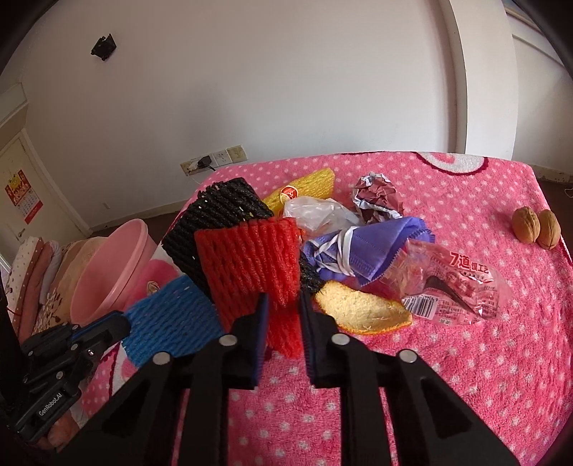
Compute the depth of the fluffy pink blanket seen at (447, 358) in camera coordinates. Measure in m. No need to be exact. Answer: 0.10
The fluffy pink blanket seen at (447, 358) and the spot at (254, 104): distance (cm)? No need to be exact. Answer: 98
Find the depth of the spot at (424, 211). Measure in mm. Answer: 180
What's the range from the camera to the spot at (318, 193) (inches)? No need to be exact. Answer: 8
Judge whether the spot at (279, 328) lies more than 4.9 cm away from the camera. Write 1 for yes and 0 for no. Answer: 1
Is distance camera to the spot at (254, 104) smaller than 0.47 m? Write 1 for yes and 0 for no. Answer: 0
